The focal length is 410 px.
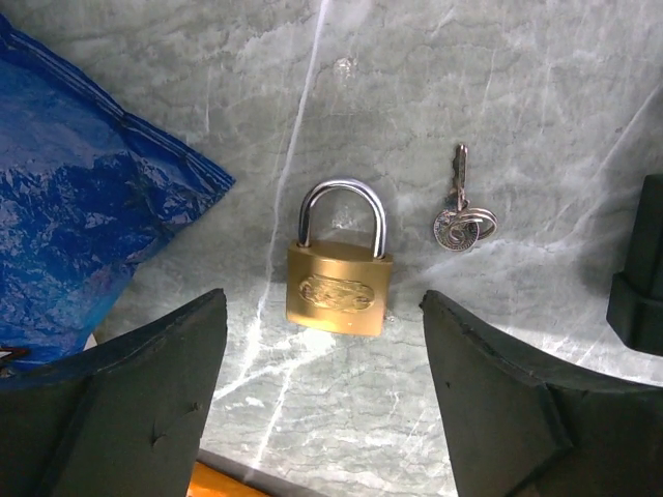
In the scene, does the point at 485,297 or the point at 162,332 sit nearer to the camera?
the point at 162,332

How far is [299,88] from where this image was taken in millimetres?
130

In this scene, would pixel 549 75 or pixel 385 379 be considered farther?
pixel 385 379

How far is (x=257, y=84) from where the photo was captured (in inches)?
5.20

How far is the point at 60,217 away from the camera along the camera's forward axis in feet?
0.42

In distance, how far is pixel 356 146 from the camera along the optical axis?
0.13m

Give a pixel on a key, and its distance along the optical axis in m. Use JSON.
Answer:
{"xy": [459, 208], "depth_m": 0.133}

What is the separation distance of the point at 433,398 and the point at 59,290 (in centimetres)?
14.6

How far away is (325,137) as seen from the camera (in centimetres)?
13.4

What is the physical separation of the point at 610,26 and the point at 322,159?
3.46 inches

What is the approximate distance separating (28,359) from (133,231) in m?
0.06

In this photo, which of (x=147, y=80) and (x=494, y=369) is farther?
(x=147, y=80)

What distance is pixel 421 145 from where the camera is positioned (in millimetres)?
129

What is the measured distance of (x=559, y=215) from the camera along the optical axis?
0.13 metres

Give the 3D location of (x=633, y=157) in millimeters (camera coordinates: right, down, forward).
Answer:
(86, -26, 117)

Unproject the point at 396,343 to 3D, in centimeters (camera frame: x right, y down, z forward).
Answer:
(2.3, 3.9, 16.2)

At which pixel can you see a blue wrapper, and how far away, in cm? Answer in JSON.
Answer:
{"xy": [83, 206], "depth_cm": 13.0}

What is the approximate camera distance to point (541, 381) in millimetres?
65

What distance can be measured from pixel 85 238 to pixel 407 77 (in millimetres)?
116
